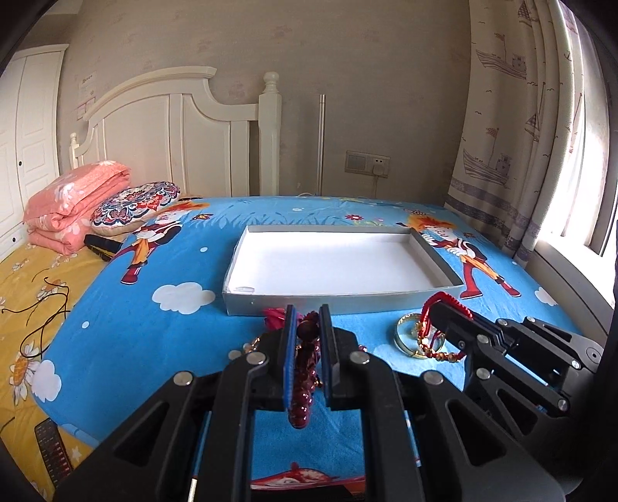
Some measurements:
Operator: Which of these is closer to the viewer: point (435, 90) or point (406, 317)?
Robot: Point (406, 317)
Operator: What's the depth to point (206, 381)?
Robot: 71 millimeters
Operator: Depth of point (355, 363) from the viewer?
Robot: 76 millimeters
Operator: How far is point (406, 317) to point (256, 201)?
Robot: 434 millimeters
